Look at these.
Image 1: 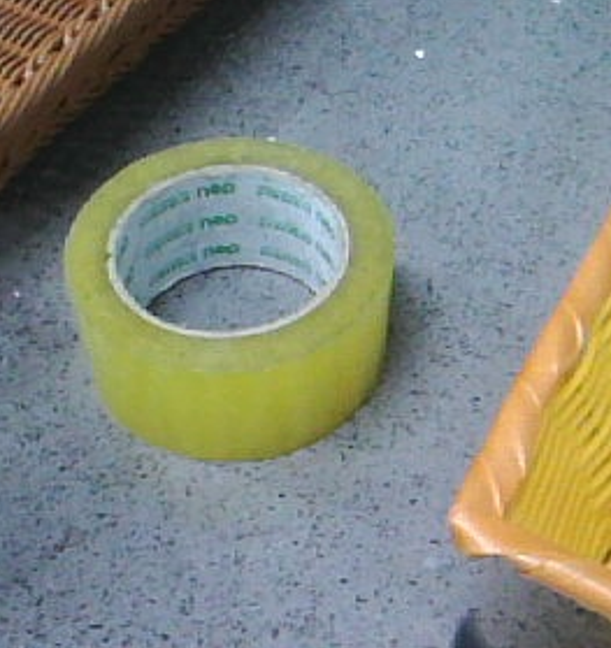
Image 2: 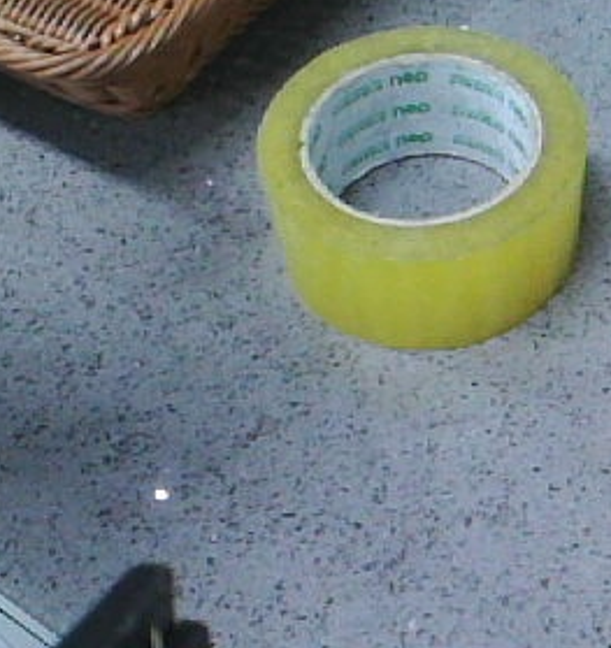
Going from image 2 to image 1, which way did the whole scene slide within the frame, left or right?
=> left
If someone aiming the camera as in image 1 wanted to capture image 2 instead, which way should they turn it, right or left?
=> left
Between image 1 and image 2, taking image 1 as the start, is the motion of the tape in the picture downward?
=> no
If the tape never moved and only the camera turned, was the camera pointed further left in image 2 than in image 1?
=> yes
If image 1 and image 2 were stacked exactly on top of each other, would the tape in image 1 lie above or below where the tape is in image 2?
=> below
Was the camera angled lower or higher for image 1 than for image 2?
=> higher
